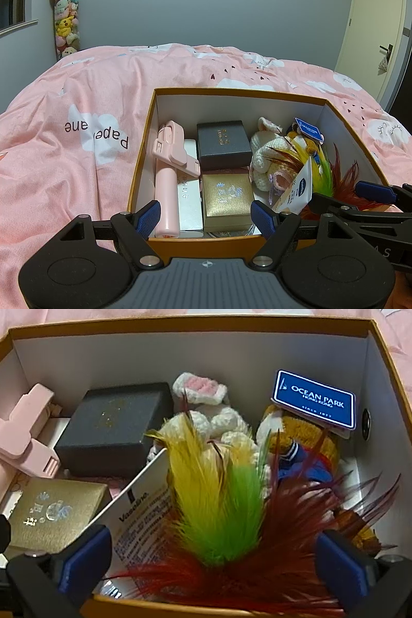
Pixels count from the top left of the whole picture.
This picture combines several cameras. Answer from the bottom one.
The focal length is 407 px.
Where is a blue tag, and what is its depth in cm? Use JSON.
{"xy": [315, 401], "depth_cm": 28.1}
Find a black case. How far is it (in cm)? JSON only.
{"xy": [114, 428], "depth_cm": 29.8}
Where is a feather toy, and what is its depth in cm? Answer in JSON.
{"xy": [228, 515], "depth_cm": 15.2}
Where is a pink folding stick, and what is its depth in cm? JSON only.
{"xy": [6, 450], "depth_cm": 27.3}
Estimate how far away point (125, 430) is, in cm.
29.3
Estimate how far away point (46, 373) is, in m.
0.342
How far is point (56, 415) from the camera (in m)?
0.356
